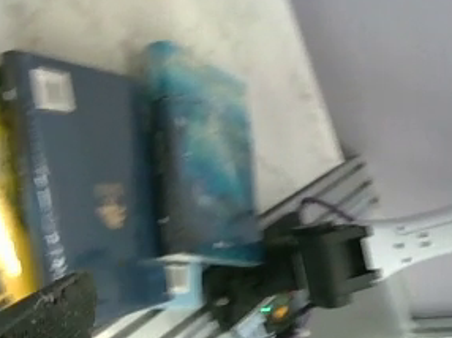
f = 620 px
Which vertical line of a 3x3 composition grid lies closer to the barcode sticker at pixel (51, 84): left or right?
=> Left.
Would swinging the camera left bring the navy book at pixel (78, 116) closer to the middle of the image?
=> Yes.
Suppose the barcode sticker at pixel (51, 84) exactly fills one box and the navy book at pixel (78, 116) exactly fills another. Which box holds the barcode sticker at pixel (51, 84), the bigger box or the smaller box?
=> The smaller box.
